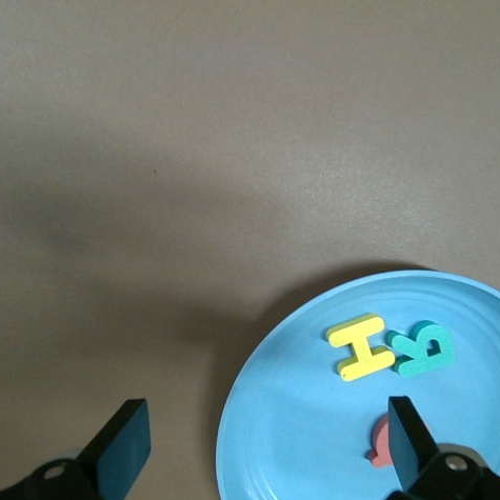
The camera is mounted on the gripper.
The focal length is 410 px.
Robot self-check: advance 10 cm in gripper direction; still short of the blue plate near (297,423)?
nope
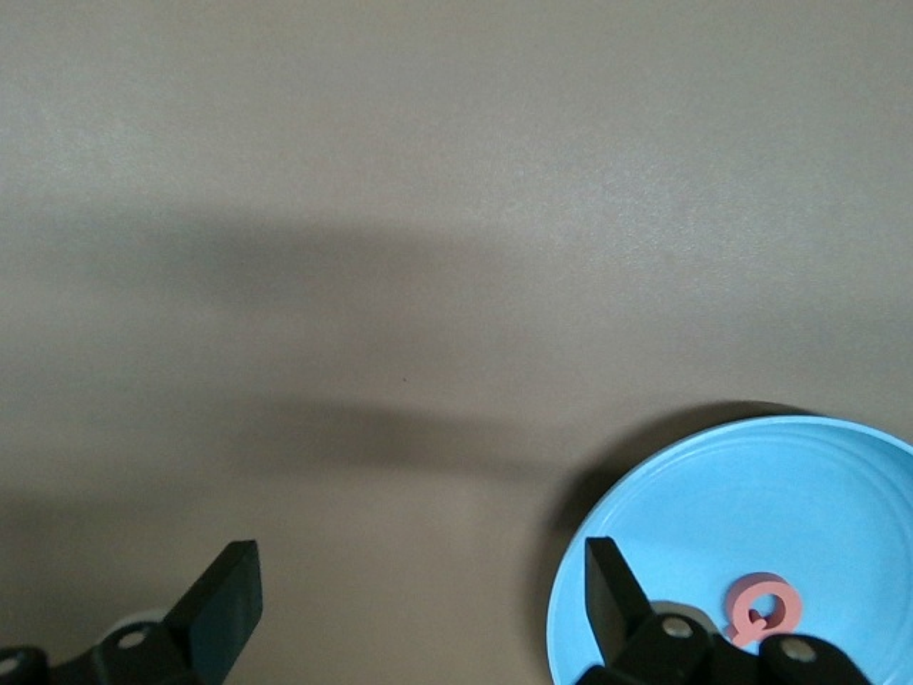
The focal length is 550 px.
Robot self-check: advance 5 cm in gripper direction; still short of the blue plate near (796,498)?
yep
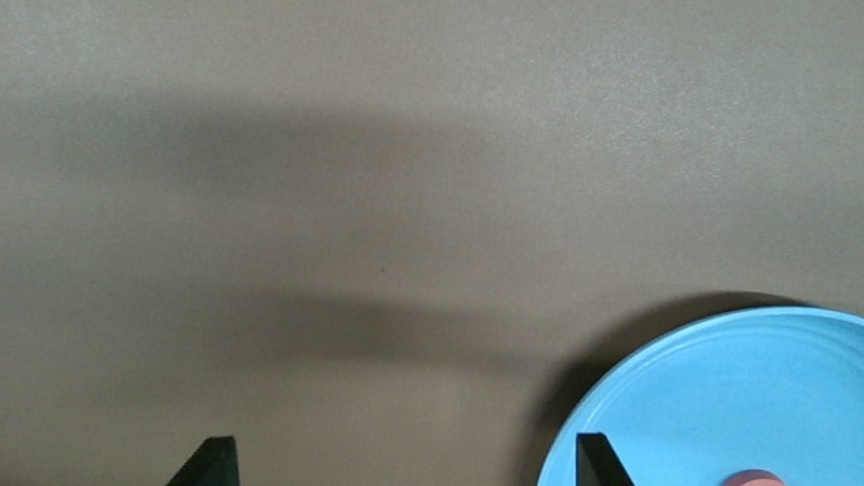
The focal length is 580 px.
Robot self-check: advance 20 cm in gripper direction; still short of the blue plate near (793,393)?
nope
